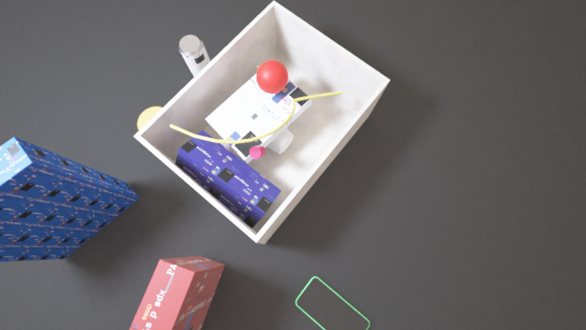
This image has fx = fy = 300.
| the spot at pixel (168, 96) depth (from camera) | 76.3 cm |
| camera-to-spot at pixel (536, 179) distance | 71.4 cm |
| depth reading for the box at (227, 178) | 59.1 cm |
| depth reading for the spot at pixel (266, 69) | 58.7 cm |
| the can at (193, 53) z-depth | 64.6 cm |
| which nearer the spot at pixel (398, 169) vs the spot at pixel (189, 326) | the spot at pixel (189, 326) |
